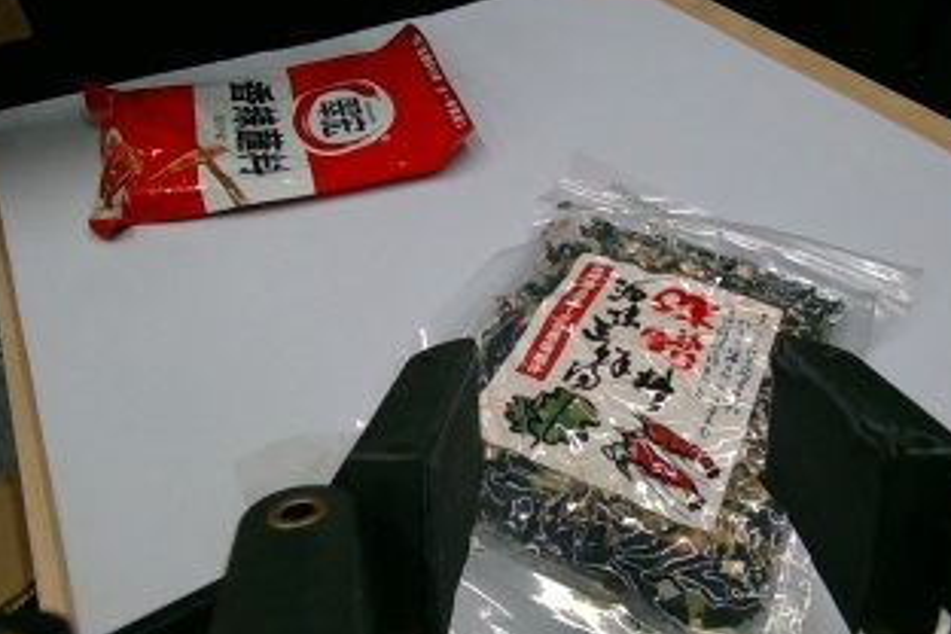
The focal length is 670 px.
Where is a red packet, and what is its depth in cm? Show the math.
Position in the image: (352, 120)
Edges: (106, 159), (456, 95)
Apparent span = √((456 - 106)² + (159 - 95)²) = 356 px
Actual span ≈ 20.3 cm
Depth = focal length × actual span / apparent span = 670 × 20.3 / 356 = 38.2 cm
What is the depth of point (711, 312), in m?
0.299
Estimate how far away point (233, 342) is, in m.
0.301
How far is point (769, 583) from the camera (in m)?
0.219
